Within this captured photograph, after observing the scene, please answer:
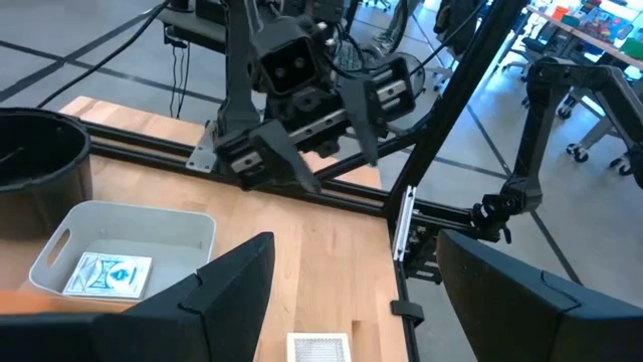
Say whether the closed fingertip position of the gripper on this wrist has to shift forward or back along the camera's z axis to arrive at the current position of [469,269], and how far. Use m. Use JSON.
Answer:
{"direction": "back", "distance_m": 0.025}

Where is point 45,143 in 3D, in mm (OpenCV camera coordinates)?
(-449, -67, 520)

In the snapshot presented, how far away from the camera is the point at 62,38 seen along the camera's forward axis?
2535 millimetres

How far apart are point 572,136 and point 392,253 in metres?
4.56

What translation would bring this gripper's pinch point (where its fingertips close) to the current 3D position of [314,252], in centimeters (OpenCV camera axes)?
(-2.7, 10.8, 49.9)

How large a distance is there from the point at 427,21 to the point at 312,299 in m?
5.51

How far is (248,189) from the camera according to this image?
1.021ft

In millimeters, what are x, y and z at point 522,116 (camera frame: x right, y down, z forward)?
(2550, -878, 4147)

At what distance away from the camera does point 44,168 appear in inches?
21.31

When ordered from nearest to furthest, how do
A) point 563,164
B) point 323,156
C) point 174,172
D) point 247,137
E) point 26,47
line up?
point 247,137
point 323,156
point 174,172
point 26,47
point 563,164

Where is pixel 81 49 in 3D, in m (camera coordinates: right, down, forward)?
(-1.870, -1.040, 2.487)

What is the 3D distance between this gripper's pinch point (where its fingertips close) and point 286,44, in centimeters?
20.4

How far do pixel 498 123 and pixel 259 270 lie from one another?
13.892 feet

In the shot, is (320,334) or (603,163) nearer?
(320,334)

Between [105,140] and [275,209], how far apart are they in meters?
0.38

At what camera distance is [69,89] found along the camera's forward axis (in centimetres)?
209.9

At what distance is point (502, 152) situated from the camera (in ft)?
10.48

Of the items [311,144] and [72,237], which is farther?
[72,237]

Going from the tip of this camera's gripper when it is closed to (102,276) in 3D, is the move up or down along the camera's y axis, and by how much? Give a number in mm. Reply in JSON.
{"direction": "down", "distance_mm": 108}

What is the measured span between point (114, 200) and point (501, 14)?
0.68 metres

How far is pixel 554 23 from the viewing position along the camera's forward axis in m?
4.20

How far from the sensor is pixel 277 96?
0.28 m

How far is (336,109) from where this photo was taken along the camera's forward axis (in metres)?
0.29

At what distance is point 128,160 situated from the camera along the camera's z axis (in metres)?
0.65

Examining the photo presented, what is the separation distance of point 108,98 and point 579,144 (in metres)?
4.45

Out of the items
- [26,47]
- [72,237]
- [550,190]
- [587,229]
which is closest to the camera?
[72,237]
